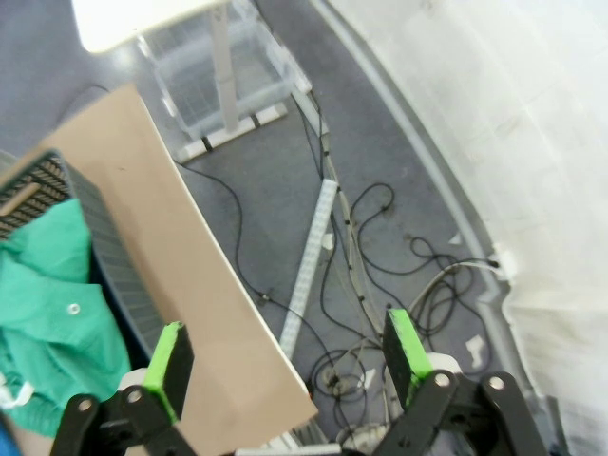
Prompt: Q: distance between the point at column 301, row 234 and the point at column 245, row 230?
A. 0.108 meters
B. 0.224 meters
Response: B

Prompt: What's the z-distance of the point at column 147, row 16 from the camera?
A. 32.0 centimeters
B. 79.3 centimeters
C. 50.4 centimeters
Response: C

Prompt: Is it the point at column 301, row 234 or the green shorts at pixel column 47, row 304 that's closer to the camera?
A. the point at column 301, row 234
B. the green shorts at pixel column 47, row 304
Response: B

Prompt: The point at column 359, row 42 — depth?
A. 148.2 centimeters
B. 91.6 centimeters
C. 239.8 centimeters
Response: A

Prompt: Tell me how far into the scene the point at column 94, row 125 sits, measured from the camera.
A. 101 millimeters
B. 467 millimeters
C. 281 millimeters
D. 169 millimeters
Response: B

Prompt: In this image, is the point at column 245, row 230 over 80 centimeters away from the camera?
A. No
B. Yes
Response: B

